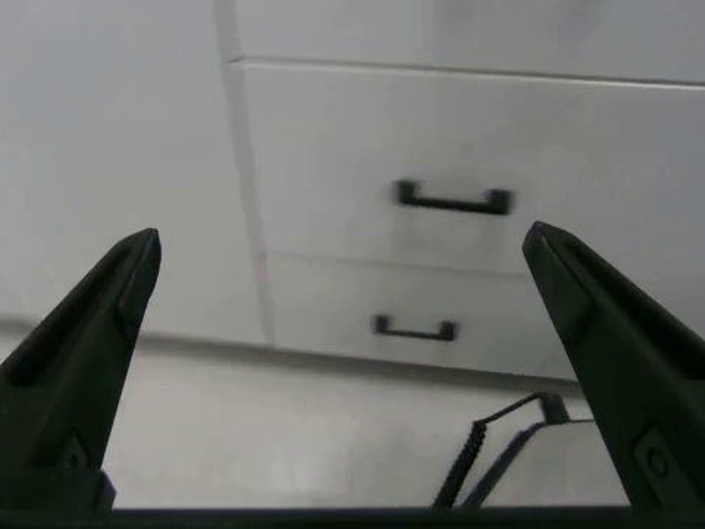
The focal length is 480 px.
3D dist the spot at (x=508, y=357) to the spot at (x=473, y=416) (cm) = 12
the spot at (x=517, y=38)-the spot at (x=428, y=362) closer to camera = spot at (x=517, y=38)
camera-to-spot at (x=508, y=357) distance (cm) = 63
